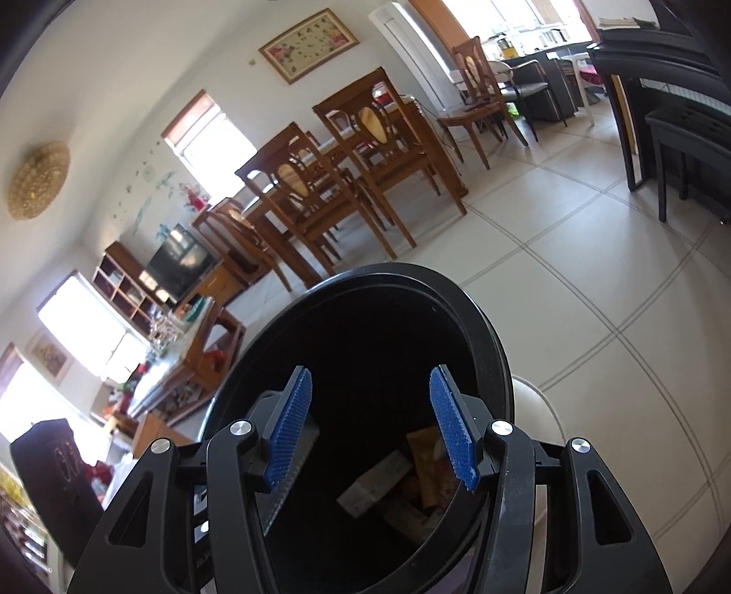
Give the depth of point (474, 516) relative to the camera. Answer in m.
0.08
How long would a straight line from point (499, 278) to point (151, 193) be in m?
4.18
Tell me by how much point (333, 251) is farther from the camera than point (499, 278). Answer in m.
1.05
